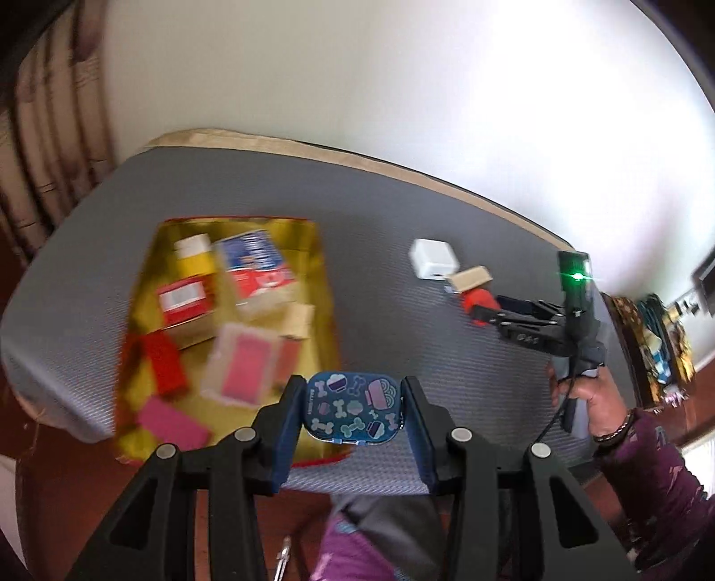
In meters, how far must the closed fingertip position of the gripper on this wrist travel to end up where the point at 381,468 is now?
0.130

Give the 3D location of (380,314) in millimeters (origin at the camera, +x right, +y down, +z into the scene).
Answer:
(30, 7, 299)

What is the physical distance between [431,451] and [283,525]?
761 millimetres

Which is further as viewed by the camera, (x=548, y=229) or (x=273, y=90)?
(x=548, y=229)

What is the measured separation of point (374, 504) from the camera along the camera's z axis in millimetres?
236

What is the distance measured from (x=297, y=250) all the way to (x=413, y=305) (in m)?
0.149

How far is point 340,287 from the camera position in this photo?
0.306 meters

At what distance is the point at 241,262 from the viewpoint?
24.7 centimetres

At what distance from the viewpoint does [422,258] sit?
1.094 feet

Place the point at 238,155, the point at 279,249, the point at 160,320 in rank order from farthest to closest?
the point at 238,155 → the point at 279,249 → the point at 160,320

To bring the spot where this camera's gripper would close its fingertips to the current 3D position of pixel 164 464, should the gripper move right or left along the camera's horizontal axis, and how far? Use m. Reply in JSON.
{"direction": "left", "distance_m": 0.055}

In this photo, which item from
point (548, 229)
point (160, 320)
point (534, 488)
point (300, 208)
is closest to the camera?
point (534, 488)

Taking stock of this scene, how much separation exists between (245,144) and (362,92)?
0.834 ft

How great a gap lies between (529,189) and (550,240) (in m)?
0.145

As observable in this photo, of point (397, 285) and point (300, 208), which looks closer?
point (397, 285)

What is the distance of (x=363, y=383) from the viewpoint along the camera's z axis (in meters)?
0.104

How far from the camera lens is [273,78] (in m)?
0.387

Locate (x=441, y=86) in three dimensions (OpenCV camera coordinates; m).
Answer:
(0.169, -0.429, 0.382)

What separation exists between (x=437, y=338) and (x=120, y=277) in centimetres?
38.3

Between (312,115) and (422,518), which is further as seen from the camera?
(312,115)

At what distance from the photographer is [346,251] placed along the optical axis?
34.2cm

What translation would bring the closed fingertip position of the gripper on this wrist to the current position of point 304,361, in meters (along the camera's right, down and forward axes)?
(-0.043, 0.012, 0.107)

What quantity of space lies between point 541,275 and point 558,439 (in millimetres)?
323

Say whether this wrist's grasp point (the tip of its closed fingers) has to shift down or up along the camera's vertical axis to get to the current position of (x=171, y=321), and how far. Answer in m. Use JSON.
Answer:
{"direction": "up", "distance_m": 0.024}

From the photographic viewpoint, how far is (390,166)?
0.512 meters

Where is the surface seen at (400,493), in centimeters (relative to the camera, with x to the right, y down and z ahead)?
(4.0, 16.2, 19.8)

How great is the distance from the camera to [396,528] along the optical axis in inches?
8.37
